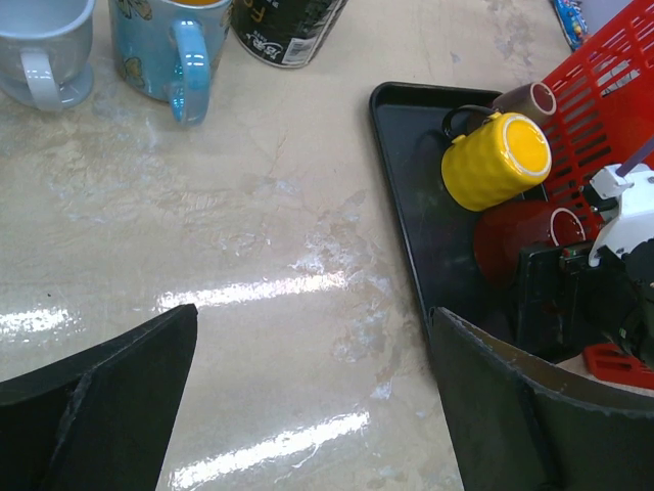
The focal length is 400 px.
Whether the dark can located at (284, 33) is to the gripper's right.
no
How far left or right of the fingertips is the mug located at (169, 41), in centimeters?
That's 10.4 cm to the left.
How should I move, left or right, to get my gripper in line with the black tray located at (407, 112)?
Right, as far as I can tell.
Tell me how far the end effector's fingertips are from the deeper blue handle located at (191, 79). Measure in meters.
Around 0.201 m to the deeper blue handle located at (191, 79).
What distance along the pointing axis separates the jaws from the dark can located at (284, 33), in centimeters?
That'd be 30.8 cm.
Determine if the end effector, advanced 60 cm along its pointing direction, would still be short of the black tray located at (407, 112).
no
